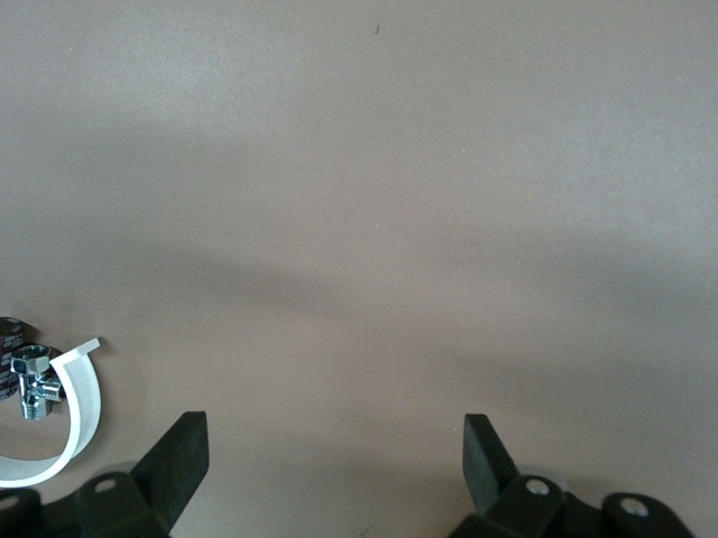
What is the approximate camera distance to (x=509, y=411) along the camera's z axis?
32.4 centimetres

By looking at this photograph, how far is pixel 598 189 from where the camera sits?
0.279 m

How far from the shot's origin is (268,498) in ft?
1.192

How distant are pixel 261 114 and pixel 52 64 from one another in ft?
0.480

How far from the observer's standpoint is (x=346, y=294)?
12.29 inches

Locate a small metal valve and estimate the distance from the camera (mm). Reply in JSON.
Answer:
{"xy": [35, 379], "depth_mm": 333}

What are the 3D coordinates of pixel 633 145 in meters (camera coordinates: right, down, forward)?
(0.170, -0.081, 0.270)

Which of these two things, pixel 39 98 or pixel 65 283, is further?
pixel 65 283

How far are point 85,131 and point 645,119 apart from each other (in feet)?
1.208

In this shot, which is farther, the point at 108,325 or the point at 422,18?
the point at 108,325

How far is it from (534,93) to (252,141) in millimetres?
183

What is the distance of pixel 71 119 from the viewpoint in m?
0.298

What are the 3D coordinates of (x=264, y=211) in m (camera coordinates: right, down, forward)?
(-0.068, -0.043, 0.302)

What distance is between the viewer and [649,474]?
328mm

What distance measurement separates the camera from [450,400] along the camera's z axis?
0.326 metres

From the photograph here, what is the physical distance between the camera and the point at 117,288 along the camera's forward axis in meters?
0.327

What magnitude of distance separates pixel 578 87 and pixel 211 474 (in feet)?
1.300

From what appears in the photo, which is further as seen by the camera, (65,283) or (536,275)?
(65,283)
